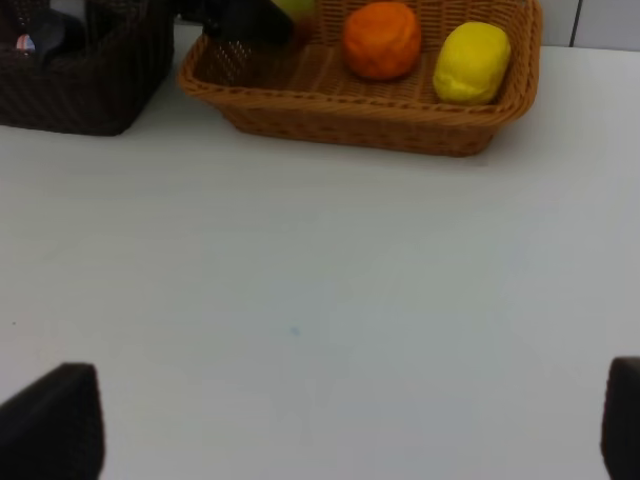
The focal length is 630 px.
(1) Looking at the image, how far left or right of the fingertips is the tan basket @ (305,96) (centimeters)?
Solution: left 3 centimeters
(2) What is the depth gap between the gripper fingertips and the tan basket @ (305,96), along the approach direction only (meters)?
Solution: 0.41 meters
